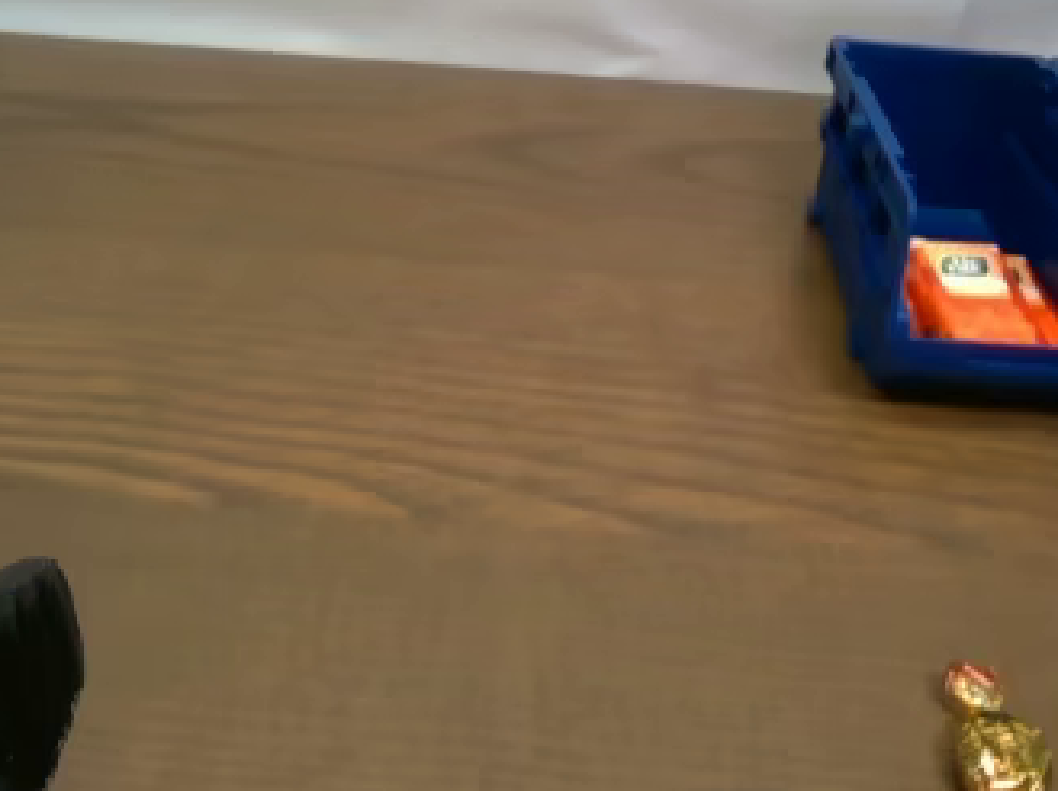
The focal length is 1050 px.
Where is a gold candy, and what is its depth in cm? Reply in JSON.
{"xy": [1001, 747], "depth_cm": 25.2}
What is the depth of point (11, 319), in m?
0.391
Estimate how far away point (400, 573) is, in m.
0.304
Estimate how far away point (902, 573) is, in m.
0.316
